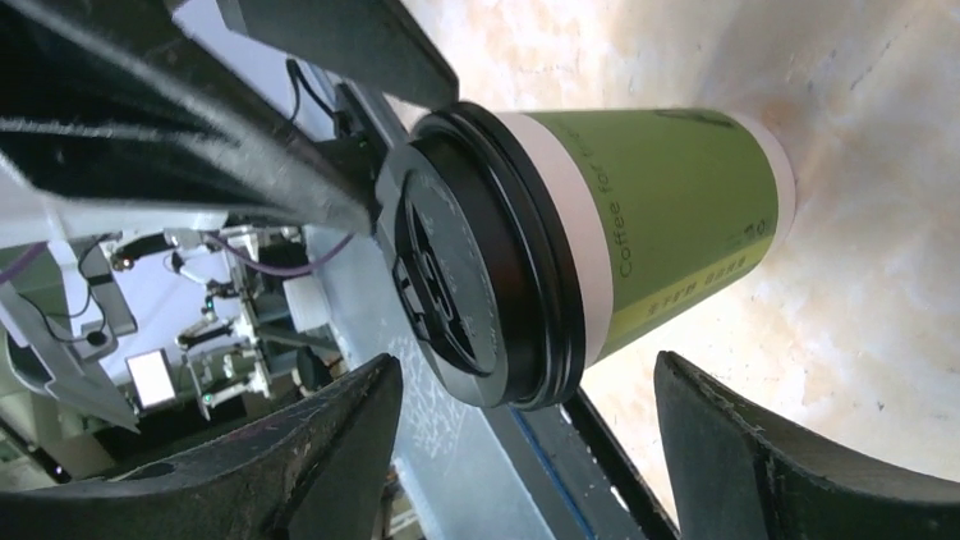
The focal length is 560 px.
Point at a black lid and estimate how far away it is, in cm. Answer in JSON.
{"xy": [483, 270], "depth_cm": 12.4}
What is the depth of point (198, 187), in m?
0.136
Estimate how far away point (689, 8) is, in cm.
20.6
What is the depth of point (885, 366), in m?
0.182
